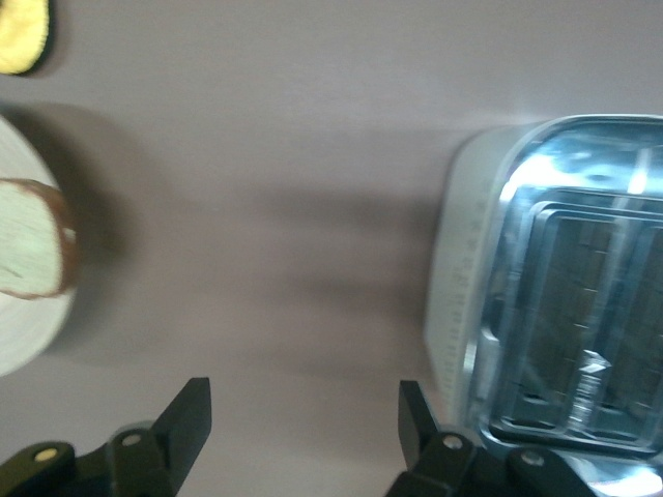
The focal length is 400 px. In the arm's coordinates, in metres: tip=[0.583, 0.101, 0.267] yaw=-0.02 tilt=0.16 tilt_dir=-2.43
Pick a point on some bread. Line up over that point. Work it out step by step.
Bread: at (37, 235)
Going straight down, the gripper lands at: (351, 250)
Gap right in the picture ≈ -0.322 m
Gap up in the picture ≈ 0.022 m
Picture right, in the arm's axes = (cos(yaw), sin(yaw)) = (cos(-0.02), sin(-0.02)) = (1.000, -0.020)
Picture up, in the arm's axes = (-sin(yaw), cos(yaw)) = (0.020, 1.000)
Move = gap right × picture right + gap up × picture up = -0.322 × (1.000, -0.020) + 0.022 × (0.020, 1.000) = (-0.322, 0.028) m
Target = tip + move = (0.583, 0.101) + (-0.322, 0.028) = (0.261, 0.129) m
Distance to move = √((-0.322)² + 0.028²) = 0.323 m
Lined up already (within 0.02 m)? 0.323 ≥ 0.02, so no
